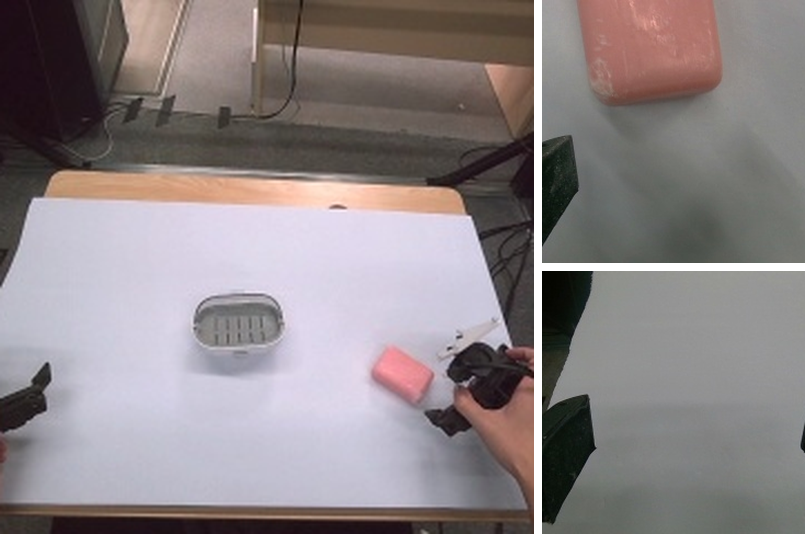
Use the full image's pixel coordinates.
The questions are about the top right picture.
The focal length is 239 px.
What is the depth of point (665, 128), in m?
0.117
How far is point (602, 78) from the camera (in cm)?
8.7
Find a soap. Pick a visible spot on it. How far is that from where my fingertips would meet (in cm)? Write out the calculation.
Where the fingertips would meet: pixel (692, 145), depth: about 11.2 cm
Soap: pixel (650, 46), depth: about 8.7 cm
Ahead = object depth - fingertip depth = 8.7 - 11.2 = -2.5 cm
Right of the fingertips: about -1.7 cm
Down from the fingertips: about -3.7 cm
Straight-line distance = sqrt(ahead^2 + right^2 + down^2) = sqrt((-2.5)^2 + (-1.7)^2 + (-3.7)^2) = 4.8 cm
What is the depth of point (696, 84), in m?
0.092
